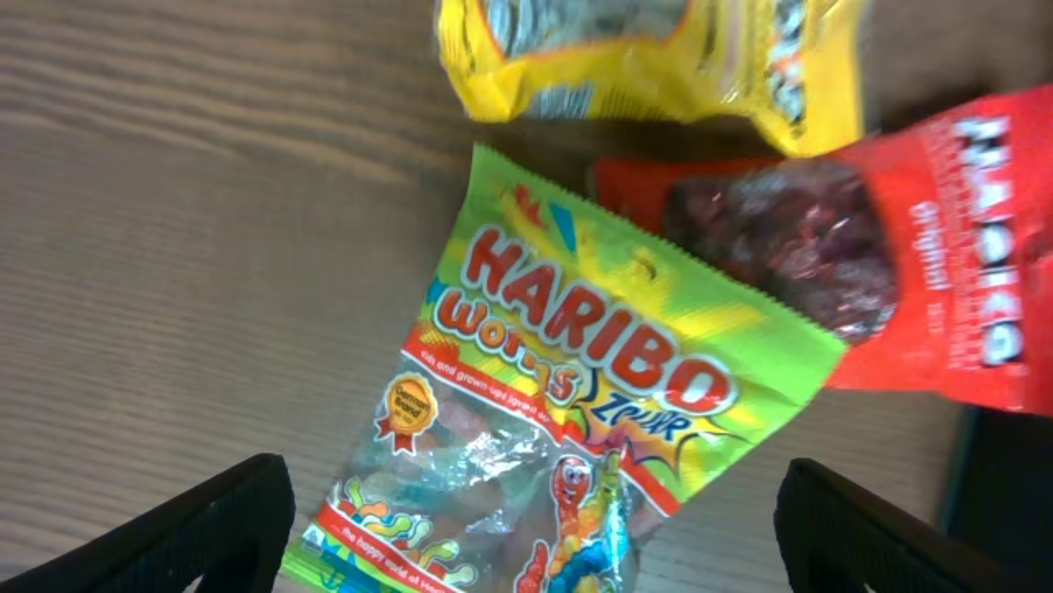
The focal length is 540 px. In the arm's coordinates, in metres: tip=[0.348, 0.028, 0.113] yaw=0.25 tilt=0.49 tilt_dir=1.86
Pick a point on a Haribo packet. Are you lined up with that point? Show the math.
Haribo packet: at (681, 60)
Going straight down, the gripper lands at: (534, 398)
Gap right in the image ≈ 0.051 m
Gap up in the image ≈ 0.118 m
Image right, in the arm's axes = (cos(yaw), sin(yaw)) = (cos(0.25), sin(0.25)) = (0.969, 0.247)
Image up, in the arm's axes = (-sin(yaw), cos(yaw)) = (-0.247, 0.969)
Move = gap right · image right + gap up · image up = 0.051 · (0.969, 0.247) + 0.118 · (-0.247, 0.969) = (0.020, 0.127) m
Target = tip + move = (0.348, 0.028) + (0.020, 0.127) = (0.368, 0.155) m
Length of the move = √(0.020² + 0.127²) = 0.129 m
Lined up (within 0.02 m)? 0.129 ≥ 0.02, so no
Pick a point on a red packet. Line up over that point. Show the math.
Red packet: at (956, 173)
Going straight down, the gripper lands at: (534, 398)
Gap right in the image ≈ 0.150 m
Gap up in the image ≈ 0.081 m
Image right, in the arm's axes = (cos(yaw), sin(yaw)) = (cos(0.25), sin(0.25)) = (0.969, 0.247)
Image up, in the arm's axes = (-sin(yaw), cos(yaw)) = (-0.247, 0.969)
Move = gap right · image right + gap up · image up = 0.150 · (0.969, 0.247) + 0.081 · (-0.247, 0.969) = (0.125, 0.116) m
Target = tip + move = (0.348, 0.028) + (0.125, 0.116) = (0.473, 0.144) m
Length of the move = √(0.125² + 0.116²) = 0.171 m
Lined up before moving (within 0.02 m)? 0.171 ≥ 0.02, so no
